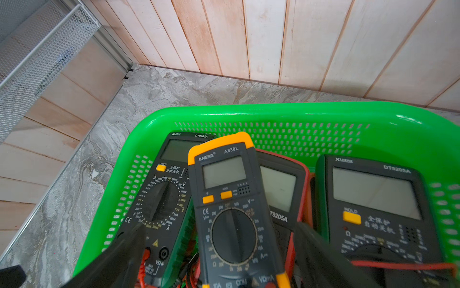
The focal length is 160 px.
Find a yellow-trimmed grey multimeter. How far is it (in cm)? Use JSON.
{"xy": [240, 257], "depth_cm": 11.9}
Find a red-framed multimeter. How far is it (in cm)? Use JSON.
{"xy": [285, 173], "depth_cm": 16.9}
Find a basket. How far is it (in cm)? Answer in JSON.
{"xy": [396, 133], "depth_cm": 16.3}
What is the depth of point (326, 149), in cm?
20.3
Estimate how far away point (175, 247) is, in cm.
15.5
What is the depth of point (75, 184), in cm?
37.4
